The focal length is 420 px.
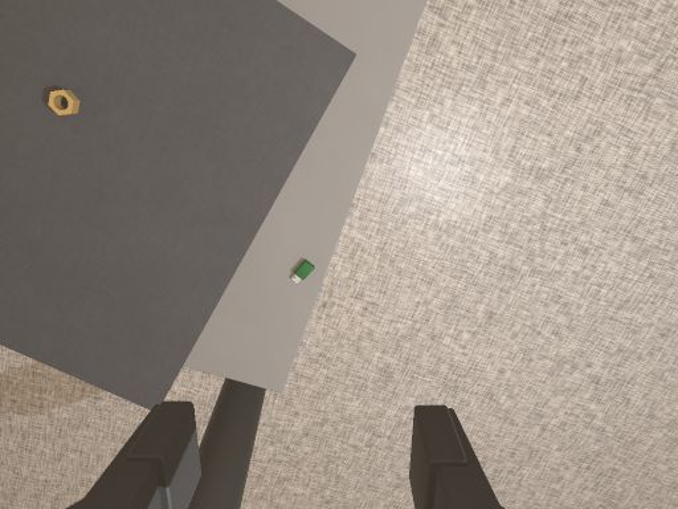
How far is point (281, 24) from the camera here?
0.353 metres

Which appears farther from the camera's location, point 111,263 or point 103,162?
point 111,263

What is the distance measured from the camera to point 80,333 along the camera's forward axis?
43.8 centimetres

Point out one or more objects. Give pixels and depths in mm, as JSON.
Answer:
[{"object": "nut", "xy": [57, 106], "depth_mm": 362}, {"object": "plug", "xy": [302, 271], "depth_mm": 419}]

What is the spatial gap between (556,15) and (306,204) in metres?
0.911

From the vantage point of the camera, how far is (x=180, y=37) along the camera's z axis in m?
0.354

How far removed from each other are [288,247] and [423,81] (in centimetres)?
74.5

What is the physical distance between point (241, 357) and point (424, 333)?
0.837 meters

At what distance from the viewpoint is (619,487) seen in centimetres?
141.4

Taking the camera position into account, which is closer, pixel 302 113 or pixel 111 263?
pixel 302 113

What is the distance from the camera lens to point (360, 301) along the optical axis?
116.9 cm

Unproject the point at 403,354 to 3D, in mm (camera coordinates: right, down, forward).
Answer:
(187, 292, 1227)

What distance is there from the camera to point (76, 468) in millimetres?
1323

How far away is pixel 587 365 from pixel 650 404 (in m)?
0.273

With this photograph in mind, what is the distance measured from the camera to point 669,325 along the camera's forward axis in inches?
48.13

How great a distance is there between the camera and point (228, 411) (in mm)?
748

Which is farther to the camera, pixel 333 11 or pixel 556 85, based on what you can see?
pixel 556 85

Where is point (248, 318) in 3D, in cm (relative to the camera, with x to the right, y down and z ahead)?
(-9.5, 6.7, 44.1)
